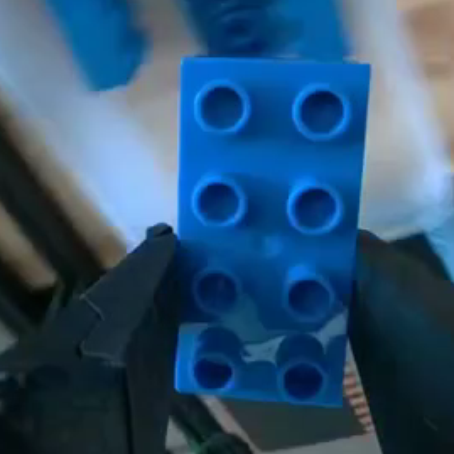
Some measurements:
1. What depth would a depth sensor at the camera report for the blue block at pixel (x=272, y=110)? (Unit: inches) Leave out the unit.
3.5
2. Longest side of the blue block at pixel (x=272, y=110) — how long? (Unit: inches) Leave out the unit.
2.4
3. Hey, how wide's the blue block at pixel (x=272, y=110)? (Unit: inches) Leave out the unit.
1.2
